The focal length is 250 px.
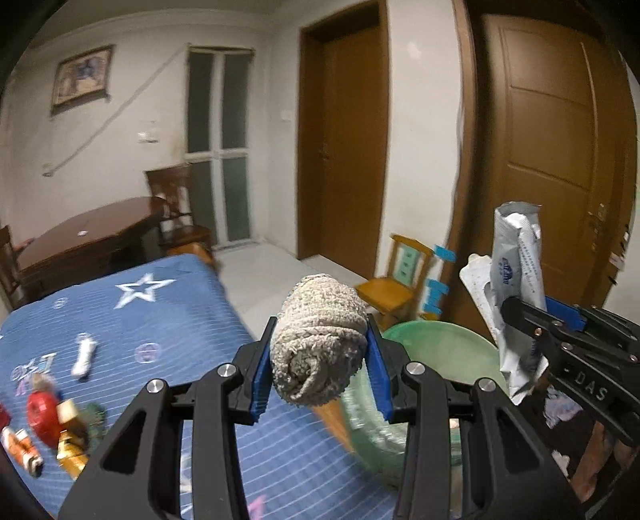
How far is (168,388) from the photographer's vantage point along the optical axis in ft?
0.197

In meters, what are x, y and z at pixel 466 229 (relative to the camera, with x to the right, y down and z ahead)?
(0.738, -0.186, 1.100)

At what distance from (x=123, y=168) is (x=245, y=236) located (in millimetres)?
1496

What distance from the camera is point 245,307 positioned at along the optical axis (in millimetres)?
1623

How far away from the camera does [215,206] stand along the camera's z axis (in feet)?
7.301

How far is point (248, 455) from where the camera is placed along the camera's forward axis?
178mm

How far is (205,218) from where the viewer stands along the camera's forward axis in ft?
7.235

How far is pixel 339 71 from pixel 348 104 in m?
0.346

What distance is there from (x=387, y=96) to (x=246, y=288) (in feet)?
5.408

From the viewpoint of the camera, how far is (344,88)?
1.547 metres

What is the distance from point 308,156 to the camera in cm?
191.5

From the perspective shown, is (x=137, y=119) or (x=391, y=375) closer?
(x=391, y=375)

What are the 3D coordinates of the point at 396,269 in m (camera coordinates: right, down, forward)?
(0.433, 0.027, 1.394)

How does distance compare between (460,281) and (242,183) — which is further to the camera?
(242,183)

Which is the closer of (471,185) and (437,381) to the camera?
(437,381)

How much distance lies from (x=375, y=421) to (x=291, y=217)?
2103 millimetres

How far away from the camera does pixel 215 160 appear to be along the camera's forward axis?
2.040 meters
